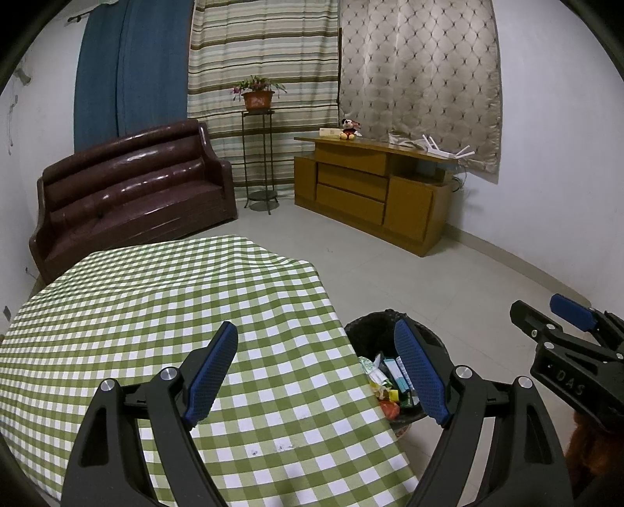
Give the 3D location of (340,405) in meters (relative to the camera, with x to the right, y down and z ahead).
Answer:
(0.024, 0.134, 0.196)

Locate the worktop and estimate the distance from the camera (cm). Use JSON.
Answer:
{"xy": [156, 312], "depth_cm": 28.9}

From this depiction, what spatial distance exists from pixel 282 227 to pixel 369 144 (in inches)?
36.07

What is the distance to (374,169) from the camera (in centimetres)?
149.0

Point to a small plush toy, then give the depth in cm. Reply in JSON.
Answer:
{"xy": [349, 129], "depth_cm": 176.0}

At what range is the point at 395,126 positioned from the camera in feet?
5.567

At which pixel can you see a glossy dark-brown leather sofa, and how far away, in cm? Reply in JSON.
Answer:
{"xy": [133, 183], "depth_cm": 153.9}

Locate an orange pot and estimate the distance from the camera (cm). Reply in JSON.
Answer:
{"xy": [257, 96], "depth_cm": 158.7}

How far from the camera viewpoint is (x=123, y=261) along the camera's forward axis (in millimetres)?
428

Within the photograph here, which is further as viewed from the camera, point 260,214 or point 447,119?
point 260,214

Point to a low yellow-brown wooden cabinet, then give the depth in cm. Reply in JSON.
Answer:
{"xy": [371, 187], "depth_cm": 160.3}

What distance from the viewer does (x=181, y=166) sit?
73.04 inches

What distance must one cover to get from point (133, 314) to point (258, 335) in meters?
0.207

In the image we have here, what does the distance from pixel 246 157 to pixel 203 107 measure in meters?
0.765

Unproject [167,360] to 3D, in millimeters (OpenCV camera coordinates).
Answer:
(-174, 116, 226)

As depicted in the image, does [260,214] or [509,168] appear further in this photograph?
[260,214]

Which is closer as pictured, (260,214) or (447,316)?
(447,316)

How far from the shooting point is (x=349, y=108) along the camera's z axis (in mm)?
1973

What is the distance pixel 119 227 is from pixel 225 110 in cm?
150.1

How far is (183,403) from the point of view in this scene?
6.2cm

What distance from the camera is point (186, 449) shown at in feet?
0.136

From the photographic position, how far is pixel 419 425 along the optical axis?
24.68 inches
